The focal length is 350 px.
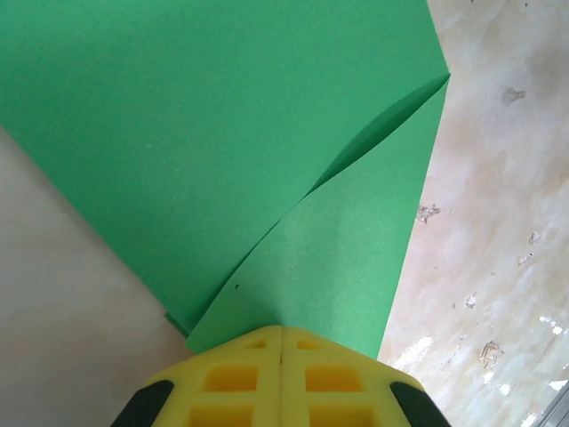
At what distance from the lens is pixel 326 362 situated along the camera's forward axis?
0.234 ft

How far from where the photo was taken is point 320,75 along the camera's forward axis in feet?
0.261

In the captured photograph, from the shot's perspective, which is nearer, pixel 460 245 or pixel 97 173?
pixel 97 173

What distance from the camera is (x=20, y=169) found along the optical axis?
5.6 cm

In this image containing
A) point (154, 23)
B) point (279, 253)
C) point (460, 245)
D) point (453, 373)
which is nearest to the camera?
point (154, 23)

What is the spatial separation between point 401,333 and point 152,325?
8.7cm

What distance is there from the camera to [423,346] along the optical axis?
0.433 ft

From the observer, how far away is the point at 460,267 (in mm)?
131

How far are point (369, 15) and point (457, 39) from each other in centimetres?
3.5

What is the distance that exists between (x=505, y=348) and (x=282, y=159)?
0.162 m

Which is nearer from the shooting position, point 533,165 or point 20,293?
point 20,293

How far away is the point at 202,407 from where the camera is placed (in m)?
0.058

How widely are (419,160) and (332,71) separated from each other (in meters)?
0.040

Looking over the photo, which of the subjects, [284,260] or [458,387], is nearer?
[284,260]

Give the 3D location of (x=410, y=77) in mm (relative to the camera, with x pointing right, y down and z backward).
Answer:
(35, -37, -93)

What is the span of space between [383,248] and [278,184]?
0.042m

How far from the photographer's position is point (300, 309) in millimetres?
94

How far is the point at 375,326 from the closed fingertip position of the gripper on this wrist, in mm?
35

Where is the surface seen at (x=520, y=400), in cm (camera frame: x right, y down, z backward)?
(13.9, 10.6, -19.9)

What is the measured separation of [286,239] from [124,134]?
0.141ft

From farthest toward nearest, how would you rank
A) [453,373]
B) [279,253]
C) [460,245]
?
[453,373] → [460,245] → [279,253]

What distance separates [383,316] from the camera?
0.113 metres

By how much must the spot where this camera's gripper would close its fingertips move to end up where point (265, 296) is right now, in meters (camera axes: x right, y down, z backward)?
(-0.004, -0.014, 0.007)

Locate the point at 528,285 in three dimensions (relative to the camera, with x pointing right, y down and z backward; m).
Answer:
(0.120, 0.033, -0.165)

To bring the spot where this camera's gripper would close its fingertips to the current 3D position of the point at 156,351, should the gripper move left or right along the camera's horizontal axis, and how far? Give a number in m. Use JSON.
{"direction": "left", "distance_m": 0.028}

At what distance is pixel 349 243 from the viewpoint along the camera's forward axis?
97 millimetres

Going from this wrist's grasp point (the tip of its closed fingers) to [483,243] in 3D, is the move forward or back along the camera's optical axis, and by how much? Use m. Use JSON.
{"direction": "forward", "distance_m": 0.041}
